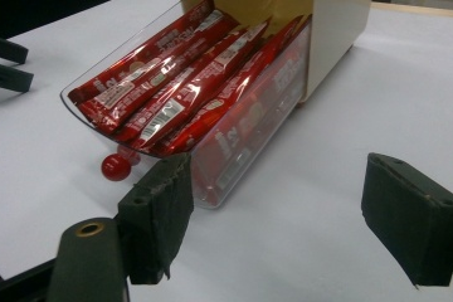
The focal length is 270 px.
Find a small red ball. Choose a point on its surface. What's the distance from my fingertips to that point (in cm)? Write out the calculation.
Where the fingertips would meet: at (274, 166), depth ≈ 11.2 cm
Small red ball: at (115, 165), depth ≈ 16.5 cm
Ahead = object depth - fingertip depth = 16.5 - 11.2 = 5.3 cm
Right of the fingertips ≈ -9.2 cm
Down from the fingertips ≈ 0.2 cm
Distance = sqrt(ahead^2 + right^2 + down^2) = sqrt(5.3^2 + (-9.2)^2 + 0.2^2) = 10.6 cm
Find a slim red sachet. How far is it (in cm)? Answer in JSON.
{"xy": [170, 37], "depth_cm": 22.1}
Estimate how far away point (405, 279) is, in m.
0.143
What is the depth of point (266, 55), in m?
0.185
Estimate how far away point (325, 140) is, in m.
0.218
